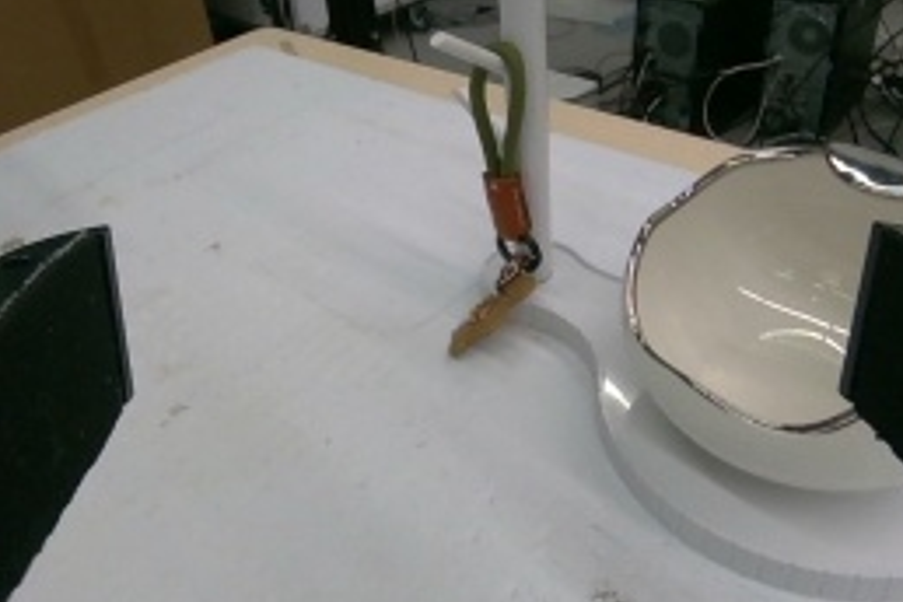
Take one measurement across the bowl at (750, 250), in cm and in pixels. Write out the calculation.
Physical size: about 12.9 cm
Opposite edges: (737, 464), (847, 147)
Apparent size = sqrt((847 - 737)^2 + (464 - 147)^2) = 336 px
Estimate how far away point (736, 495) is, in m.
0.290
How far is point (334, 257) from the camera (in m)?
0.480
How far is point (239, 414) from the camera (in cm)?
37.6
